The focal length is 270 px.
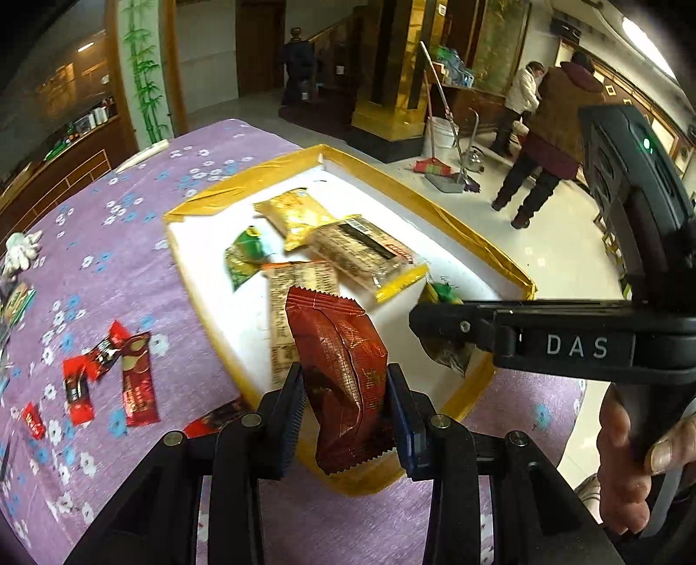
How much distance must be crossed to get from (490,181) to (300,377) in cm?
259.6

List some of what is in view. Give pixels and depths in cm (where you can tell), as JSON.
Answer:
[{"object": "dark red snack packet", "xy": [341, 370], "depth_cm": 9.9}, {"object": "white glove", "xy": [19, 248]}, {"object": "broom", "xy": [433, 166], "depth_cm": 184.6}, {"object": "purple flowered tablecloth", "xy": [108, 244]}, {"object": "orange-edged pack", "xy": [300, 283]}, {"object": "yellow packet", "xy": [294, 213], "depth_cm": 25.4}]

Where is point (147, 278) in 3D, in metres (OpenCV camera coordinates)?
(-0.217, -0.023, 0.237)

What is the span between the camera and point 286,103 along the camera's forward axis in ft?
8.494

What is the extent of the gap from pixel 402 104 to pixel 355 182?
6.140ft

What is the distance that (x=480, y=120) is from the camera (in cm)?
248.2

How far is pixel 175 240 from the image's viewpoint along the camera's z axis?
250mm

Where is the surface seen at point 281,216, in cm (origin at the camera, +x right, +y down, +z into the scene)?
(-6.2, -8.3, 25.2)

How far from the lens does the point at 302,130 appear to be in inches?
91.03

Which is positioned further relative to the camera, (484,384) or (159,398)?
(159,398)

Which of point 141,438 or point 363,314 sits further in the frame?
point 141,438

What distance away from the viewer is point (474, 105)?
6.865 feet

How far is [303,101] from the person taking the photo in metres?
2.492

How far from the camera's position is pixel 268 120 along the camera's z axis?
99.28 inches

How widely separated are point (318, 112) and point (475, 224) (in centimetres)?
205.2

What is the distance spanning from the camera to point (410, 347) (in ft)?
0.675

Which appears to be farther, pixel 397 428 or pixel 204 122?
pixel 204 122

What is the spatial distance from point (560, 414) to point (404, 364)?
0.533ft
